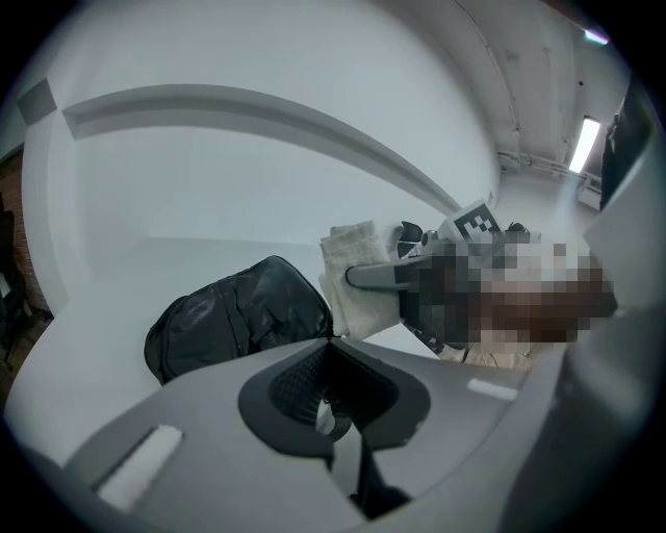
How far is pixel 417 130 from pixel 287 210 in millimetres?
1110

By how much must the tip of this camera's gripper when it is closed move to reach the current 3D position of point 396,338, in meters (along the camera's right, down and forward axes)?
(0.171, 0.153, 0.286)

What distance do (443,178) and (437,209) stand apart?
1.279 ft

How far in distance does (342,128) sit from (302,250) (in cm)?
72.8

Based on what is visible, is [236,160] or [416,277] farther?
[236,160]

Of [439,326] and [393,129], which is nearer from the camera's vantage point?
[439,326]

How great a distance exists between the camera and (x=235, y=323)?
240mm

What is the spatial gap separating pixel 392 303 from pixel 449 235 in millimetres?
103

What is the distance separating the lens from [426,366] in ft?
0.203

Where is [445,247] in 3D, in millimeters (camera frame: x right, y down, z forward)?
(126, -20, 152)

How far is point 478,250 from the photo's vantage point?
12.2 centimetres

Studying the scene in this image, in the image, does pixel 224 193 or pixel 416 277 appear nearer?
pixel 416 277

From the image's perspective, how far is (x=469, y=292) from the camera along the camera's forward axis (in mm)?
133

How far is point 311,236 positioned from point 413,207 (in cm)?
99.6

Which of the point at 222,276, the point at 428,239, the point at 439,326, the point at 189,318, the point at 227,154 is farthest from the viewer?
the point at 227,154

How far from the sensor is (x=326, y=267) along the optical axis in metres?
0.203

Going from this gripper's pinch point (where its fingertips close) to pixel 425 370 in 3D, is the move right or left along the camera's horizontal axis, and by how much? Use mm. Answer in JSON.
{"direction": "right", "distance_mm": 36}

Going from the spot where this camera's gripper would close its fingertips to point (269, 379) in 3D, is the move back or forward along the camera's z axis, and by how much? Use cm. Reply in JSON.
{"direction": "back", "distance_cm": 5.3}

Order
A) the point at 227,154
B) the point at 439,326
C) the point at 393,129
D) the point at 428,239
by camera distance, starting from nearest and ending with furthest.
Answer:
the point at 439,326, the point at 428,239, the point at 227,154, the point at 393,129

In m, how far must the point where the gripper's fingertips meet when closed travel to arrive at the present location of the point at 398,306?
0.110

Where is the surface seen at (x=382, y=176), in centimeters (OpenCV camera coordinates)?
(36.1, -64.7, 102.9)

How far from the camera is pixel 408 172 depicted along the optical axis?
1.104 meters

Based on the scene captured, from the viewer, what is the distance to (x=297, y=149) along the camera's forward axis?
0.730m

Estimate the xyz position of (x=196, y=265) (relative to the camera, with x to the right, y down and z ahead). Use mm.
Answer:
(-500, 4, 469)

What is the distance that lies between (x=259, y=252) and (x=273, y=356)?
28.62 inches

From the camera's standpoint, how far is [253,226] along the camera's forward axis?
0.819 meters

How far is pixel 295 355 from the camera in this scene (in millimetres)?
81
